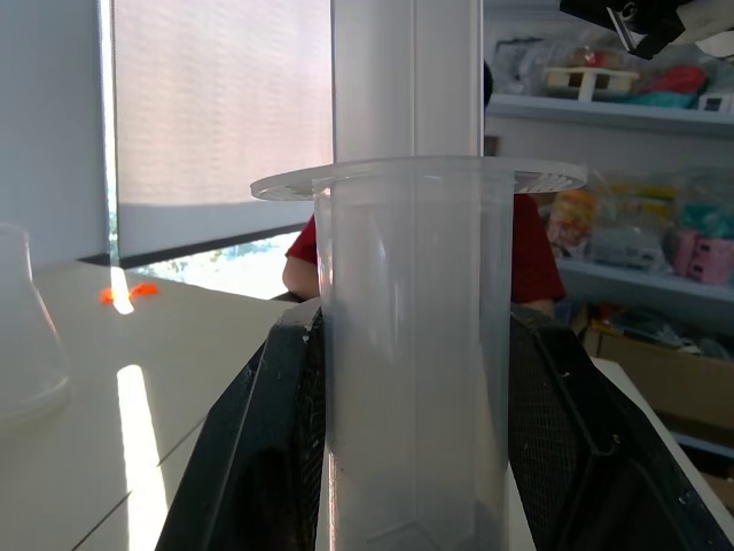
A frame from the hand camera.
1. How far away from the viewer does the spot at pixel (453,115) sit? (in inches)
roughly 3.1 in
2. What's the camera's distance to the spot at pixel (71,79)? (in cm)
roughly 84.1 cm
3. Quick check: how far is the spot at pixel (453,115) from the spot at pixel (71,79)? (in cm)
roughly 101.7 cm
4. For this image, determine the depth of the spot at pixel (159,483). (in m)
roughly 0.290 m
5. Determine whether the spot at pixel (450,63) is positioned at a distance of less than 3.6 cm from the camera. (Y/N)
N
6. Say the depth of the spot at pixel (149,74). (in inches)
roughly 38.4 in
